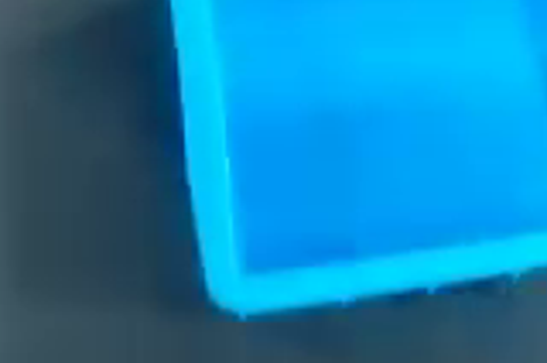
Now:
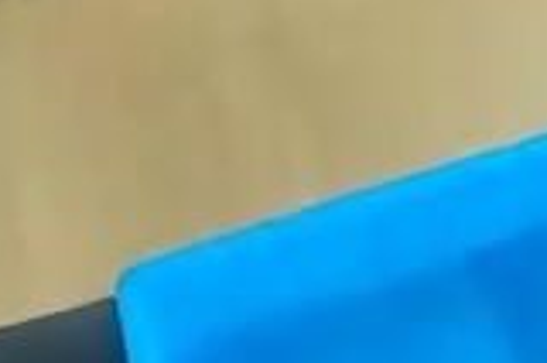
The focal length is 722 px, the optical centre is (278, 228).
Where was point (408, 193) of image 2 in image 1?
out of view
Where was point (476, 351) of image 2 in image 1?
[490, 23]
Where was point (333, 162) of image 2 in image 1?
out of view
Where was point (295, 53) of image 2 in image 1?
out of view
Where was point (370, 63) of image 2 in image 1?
out of view
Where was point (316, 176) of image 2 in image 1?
out of view
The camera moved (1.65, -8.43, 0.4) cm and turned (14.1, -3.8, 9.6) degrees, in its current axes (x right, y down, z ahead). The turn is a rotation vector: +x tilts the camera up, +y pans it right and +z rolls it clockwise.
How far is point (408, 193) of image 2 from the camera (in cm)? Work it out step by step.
Same point in image 1: out of view, so can't triangulate
Estimated depth ≈ 26.3 cm
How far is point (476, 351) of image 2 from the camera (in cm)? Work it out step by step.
Same point in image 1: (490, 23)
Lens distortion: too large to triangulate
Estimated depth ≈ 30.1 cm
